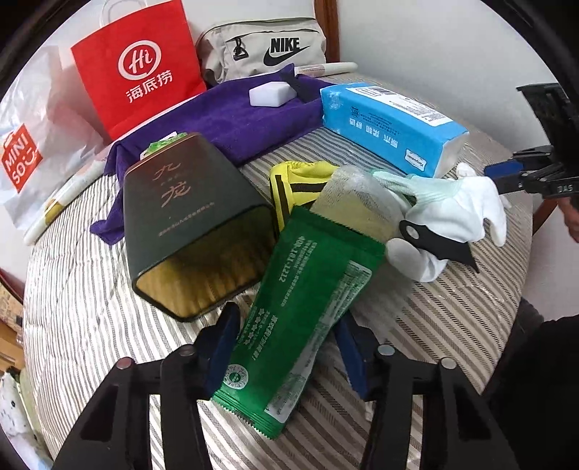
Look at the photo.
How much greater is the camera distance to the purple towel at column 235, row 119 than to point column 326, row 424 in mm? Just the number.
189
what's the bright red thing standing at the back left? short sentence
It's a red MINISO bag.
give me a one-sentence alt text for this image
A wrist camera view of black gripper fingers near assorted packets, a tin and a box on a striped surface.
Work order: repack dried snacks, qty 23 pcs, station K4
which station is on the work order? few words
Station K4
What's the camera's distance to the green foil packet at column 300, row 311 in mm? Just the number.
106
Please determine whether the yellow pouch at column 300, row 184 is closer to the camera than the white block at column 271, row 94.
yes
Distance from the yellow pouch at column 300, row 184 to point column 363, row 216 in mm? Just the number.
70
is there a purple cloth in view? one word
Yes
